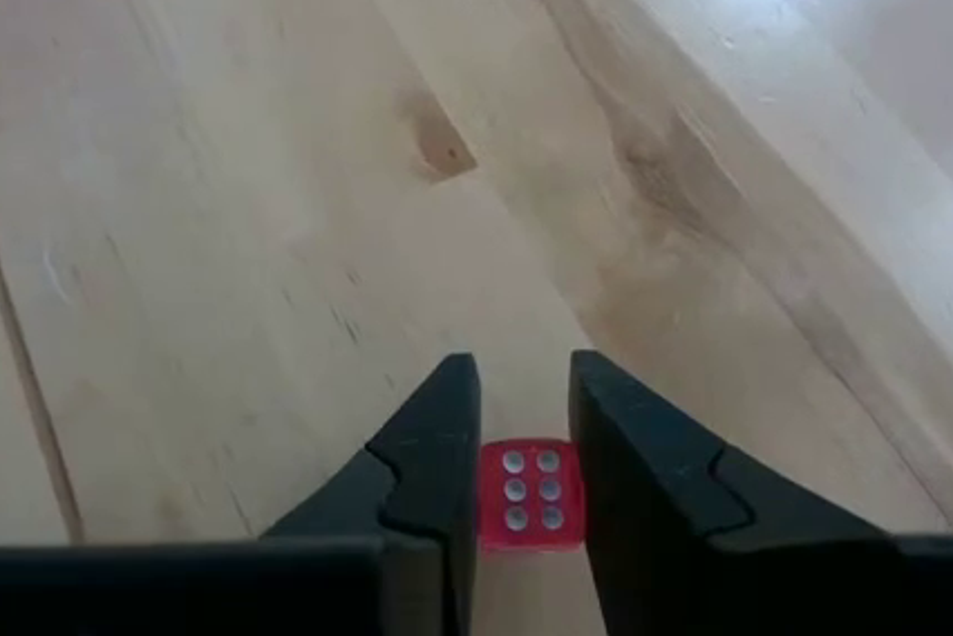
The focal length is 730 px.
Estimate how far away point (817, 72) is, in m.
0.16
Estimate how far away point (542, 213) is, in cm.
13.9
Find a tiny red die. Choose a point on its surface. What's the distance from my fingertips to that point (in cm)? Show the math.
Where the fingertips would meet: pixel (537, 396), depth ≈ 10.9 cm
Tiny red die: pixel (529, 466), depth ≈ 10.0 cm
Ahead = object depth − fingertip depth = 10.0 − 10.9 = -0.9 cm
Right of the fingertips ≈ -0.2 cm
Down from the fingertips ≈ 0.8 cm
Straight-line distance = √(ahead² + right² + down²) = √((-0.9)² + (-0.2)² + 0.8²) = 1.2 cm
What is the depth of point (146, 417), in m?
0.12
